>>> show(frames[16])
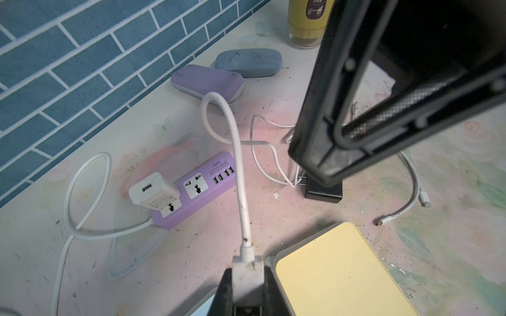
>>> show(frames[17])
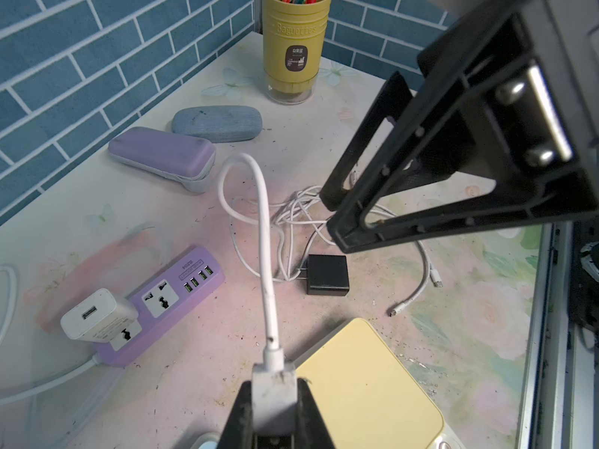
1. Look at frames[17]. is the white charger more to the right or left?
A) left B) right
A
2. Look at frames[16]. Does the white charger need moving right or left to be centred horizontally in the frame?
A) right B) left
A
